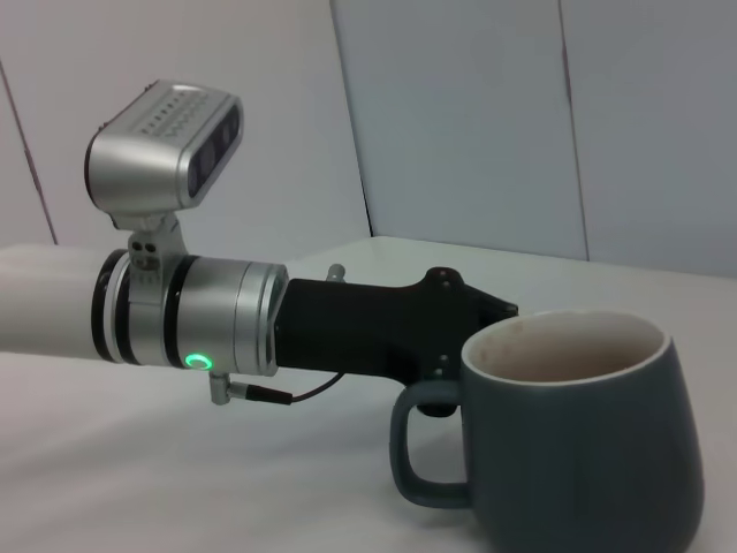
**Find the distance between pixel 720,240 and the camera. (in mm)**
It's 561 millimetres away.

**Find the distance between pixel 271,500 and the camera. (in mm)**
It's 375 millimetres away.

**Find the distance between pixel 419,448 and the camera. (in mm)**
It's 398 millimetres away.

**Find the distance between pixel 190,365 and the camera. (in mm)**
It's 353 millimetres away.

**Find the distance between pixel 716,52 and the camera. (in mm)**
It's 515 millimetres away.

**Find the distance between pixel 652,418 and the camera. (in mm)**
It's 251 millimetres away.

**From where this photo was taken, how far away is pixel 361,326 (mm)?**
Around 340 millimetres.

